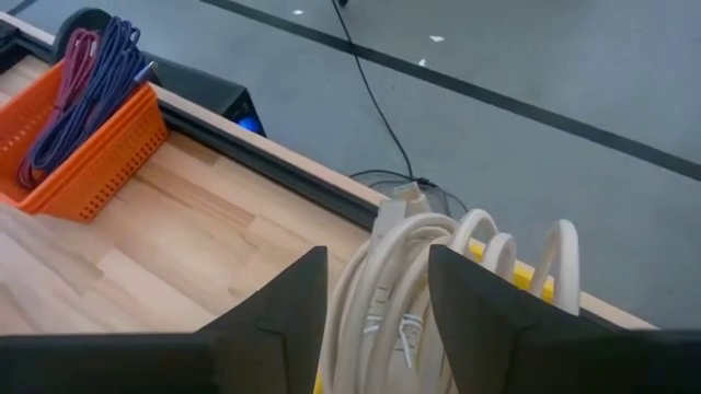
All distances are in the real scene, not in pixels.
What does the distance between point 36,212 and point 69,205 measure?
0.027 meters

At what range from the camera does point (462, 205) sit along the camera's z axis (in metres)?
1.274

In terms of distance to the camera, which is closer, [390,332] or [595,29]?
[390,332]

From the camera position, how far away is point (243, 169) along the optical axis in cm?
37.0

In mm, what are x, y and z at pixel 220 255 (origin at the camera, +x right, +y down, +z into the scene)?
(-117, 52, 328)

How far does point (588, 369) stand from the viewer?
47 mm

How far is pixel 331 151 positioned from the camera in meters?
1.411

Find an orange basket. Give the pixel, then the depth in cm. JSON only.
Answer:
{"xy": [89, 153], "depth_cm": 31.2}

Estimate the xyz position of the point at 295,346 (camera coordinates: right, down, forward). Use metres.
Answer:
(-0.009, 0.026, 0.062)

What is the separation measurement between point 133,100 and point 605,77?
181.9 centimetres

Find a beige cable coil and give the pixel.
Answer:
(390, 273)

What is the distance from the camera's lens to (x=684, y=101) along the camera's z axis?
4.711ft

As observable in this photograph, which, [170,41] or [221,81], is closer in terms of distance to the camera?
[221,81]

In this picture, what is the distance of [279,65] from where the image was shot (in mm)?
1655

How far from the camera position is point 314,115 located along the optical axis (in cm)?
150.1

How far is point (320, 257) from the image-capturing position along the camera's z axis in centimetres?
9.3

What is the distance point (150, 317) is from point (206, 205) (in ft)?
0.369

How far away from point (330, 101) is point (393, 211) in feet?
4.680

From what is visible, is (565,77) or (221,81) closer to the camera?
(221,81)
